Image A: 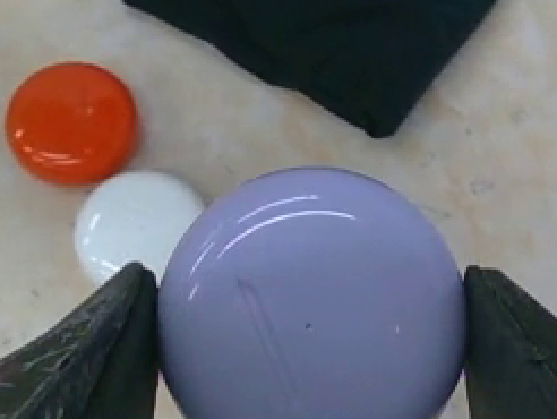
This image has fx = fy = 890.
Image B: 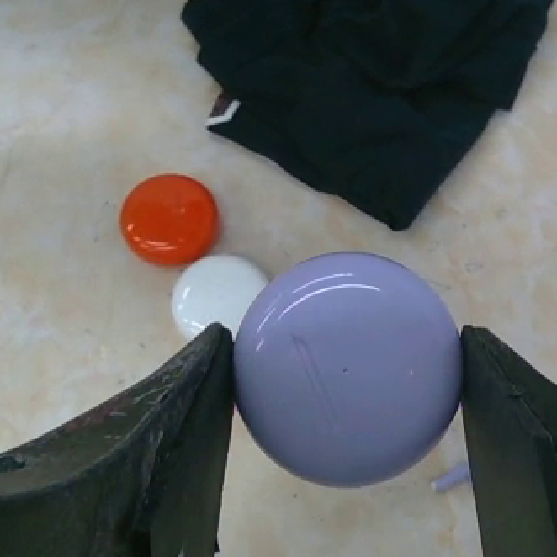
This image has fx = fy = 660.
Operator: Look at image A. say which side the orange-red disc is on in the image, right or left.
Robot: Left
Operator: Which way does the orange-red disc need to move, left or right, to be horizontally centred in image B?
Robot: Right
